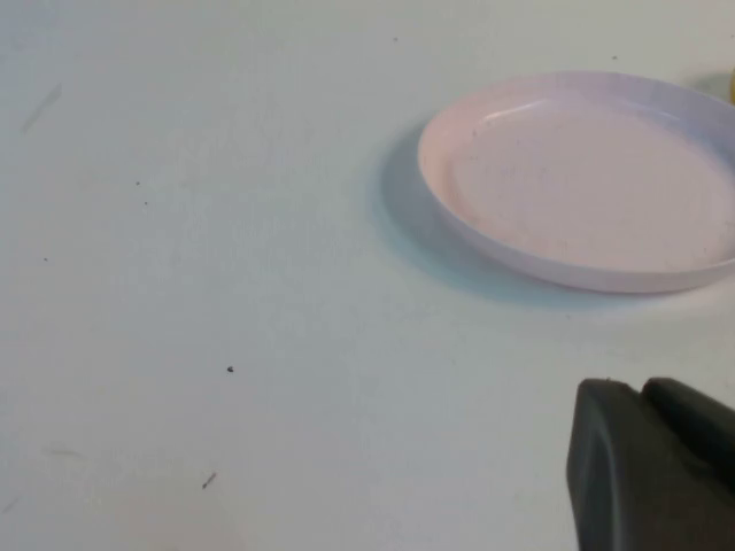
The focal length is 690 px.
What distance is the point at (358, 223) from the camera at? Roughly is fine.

Roughly 0.35 m from the viewpoint.

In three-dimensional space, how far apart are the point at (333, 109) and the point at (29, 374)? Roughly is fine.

That's roughly 0.24 m.

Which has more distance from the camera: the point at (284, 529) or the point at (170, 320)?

It's the point at (170, 320).

